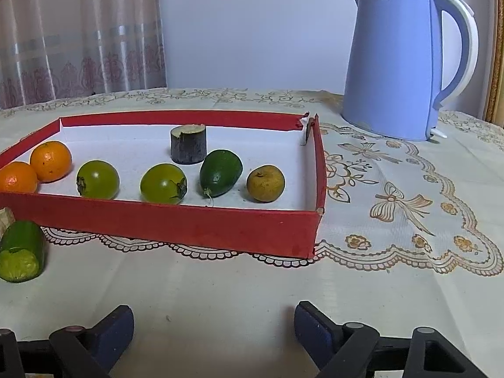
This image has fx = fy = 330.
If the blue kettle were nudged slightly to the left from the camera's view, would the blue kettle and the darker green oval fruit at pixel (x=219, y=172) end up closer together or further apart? closer together
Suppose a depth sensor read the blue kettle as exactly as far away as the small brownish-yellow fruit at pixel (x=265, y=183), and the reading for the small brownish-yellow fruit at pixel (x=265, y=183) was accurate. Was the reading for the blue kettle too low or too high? too low
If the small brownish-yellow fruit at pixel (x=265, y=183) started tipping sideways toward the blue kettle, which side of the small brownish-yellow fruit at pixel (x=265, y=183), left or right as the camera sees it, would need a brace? right
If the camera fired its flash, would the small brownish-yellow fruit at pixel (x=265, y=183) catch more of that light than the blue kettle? yes
